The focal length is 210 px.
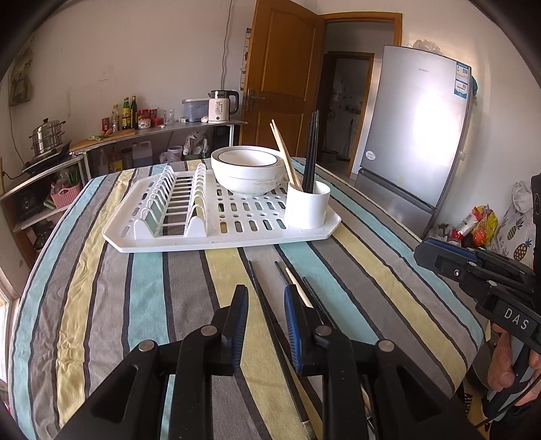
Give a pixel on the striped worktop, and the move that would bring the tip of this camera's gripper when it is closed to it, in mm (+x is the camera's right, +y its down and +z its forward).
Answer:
(135, 287), offset (-157, 25, 75)

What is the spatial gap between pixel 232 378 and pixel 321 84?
3538 mm

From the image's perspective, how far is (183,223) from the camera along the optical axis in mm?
304

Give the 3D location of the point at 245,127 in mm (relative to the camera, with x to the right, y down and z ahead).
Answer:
(-172, -846, 1449)

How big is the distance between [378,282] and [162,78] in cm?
180.3

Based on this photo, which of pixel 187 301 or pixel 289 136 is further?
pixel 289 136

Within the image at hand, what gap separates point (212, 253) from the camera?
0.886ft

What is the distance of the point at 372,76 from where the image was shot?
1937mm

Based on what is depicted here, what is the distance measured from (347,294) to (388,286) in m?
0.074

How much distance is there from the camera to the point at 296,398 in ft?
0.450

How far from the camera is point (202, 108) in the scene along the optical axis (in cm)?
127.1

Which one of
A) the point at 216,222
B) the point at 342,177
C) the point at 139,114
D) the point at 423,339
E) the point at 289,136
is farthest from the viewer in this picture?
the point at 342,177

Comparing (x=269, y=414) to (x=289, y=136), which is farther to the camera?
(x=289, y=136)

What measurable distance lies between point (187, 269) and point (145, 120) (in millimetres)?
1483

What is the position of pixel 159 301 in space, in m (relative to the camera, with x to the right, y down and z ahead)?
(-0.119, 0.070, 0.199)

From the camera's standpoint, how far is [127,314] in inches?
6.94

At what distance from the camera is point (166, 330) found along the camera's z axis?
0.173 meters

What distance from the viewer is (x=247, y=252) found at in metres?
0.281
